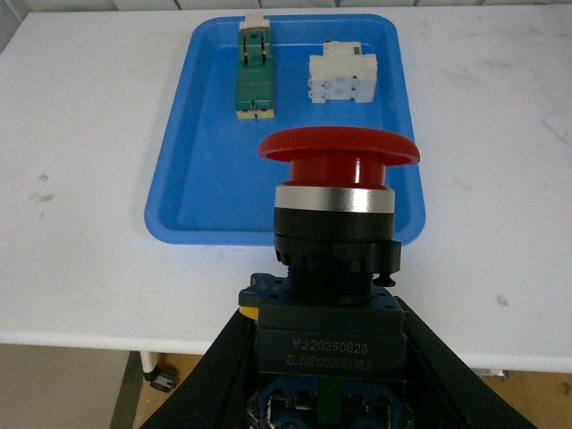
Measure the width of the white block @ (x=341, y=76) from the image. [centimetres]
Roughly 7.7 centimetres.
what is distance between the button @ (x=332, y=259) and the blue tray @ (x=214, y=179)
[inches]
Estimated: 13.3 inches.
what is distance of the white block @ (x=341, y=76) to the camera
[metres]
About 0.408 metres.
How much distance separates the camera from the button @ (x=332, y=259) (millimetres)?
The depth is 76 millimetres.
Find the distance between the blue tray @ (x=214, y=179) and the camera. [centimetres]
Depth: 39.7 centimetres.
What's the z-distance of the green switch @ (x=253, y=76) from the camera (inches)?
It's about 16.8 inches away.
